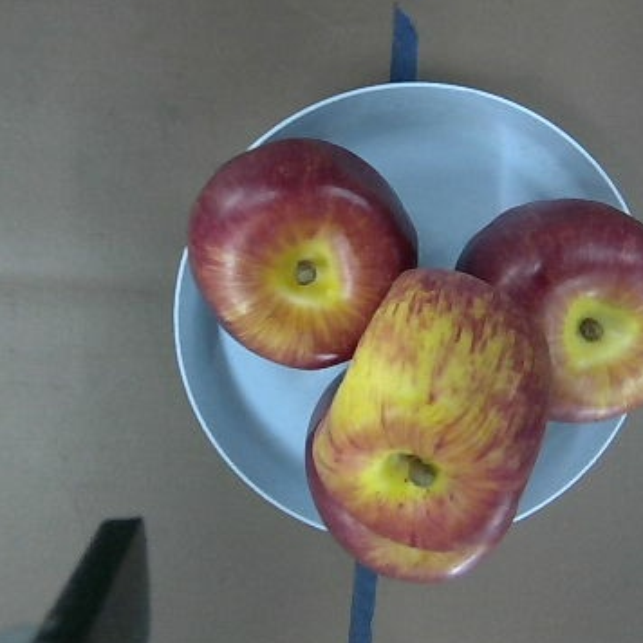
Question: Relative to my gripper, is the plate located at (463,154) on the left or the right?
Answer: right

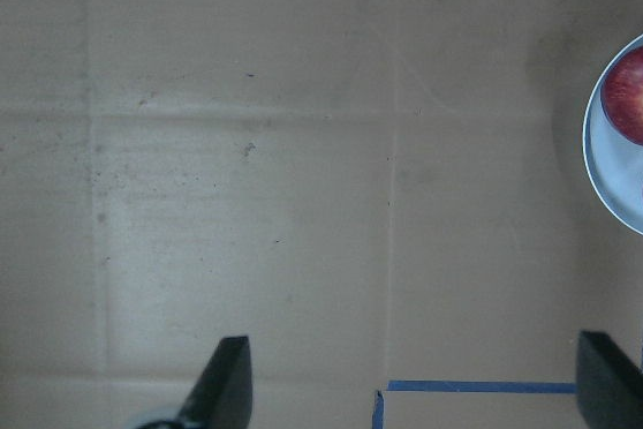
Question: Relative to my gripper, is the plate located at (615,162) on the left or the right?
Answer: right

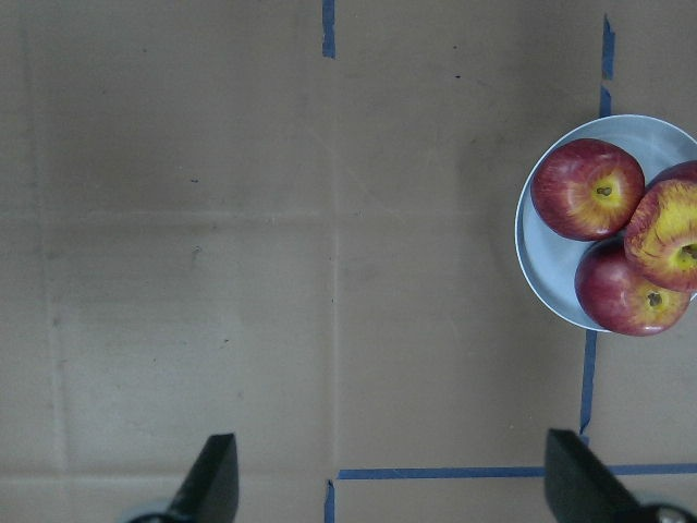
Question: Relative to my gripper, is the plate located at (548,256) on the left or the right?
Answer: right

